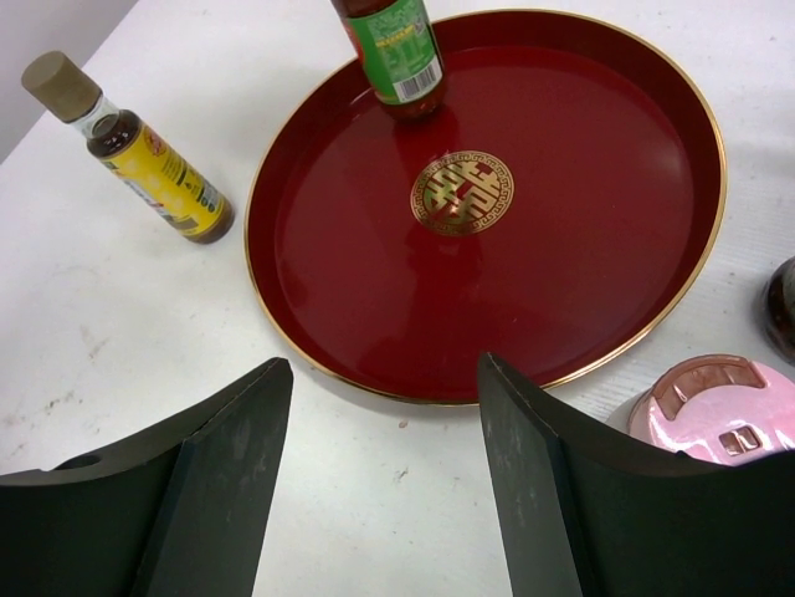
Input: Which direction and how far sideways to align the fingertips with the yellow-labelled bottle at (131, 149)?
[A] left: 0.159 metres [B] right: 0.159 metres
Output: A
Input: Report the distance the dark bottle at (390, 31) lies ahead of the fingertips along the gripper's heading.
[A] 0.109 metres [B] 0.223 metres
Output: B
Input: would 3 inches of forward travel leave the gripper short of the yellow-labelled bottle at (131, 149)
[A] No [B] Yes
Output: B
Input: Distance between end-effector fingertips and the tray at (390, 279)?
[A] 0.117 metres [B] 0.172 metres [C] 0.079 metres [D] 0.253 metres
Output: B
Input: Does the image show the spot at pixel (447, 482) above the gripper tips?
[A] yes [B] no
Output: B
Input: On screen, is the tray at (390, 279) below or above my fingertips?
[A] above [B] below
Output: A
